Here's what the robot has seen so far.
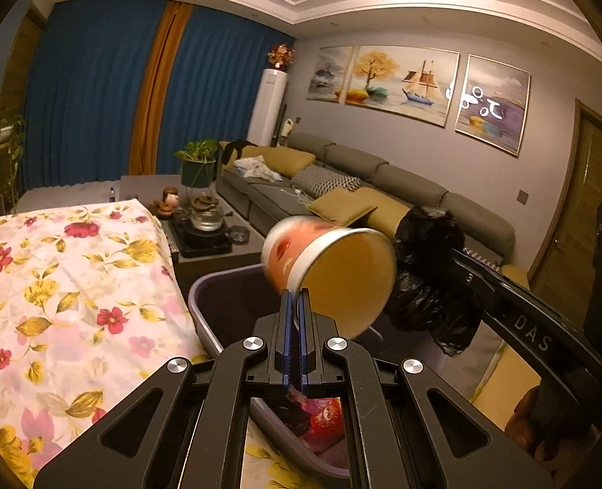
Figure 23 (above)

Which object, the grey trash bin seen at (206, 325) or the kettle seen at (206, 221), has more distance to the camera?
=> the kettle
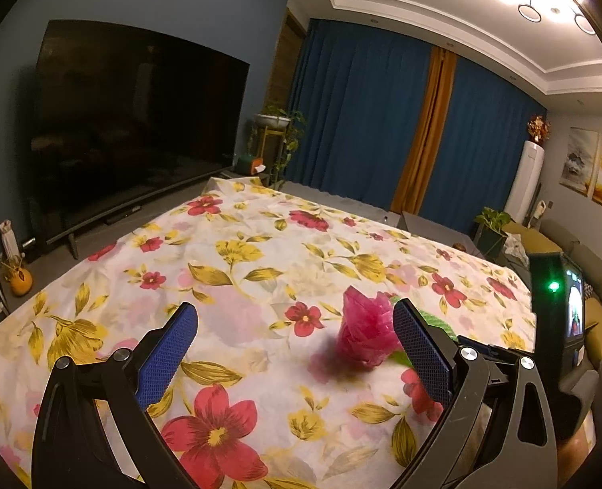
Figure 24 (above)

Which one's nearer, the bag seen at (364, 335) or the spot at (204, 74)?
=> the bag seen at (364, 335)
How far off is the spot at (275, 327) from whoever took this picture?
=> 0.7 feet
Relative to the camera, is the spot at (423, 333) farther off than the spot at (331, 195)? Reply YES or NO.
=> NO
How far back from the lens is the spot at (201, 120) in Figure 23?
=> 8.7 feet
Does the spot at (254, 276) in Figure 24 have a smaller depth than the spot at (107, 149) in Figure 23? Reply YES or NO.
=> YES
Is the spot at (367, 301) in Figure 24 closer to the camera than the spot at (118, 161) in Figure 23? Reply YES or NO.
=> YES
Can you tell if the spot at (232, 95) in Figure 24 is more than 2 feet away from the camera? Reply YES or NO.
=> YES
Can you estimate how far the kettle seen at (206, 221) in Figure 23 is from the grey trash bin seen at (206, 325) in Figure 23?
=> 2.7 feet
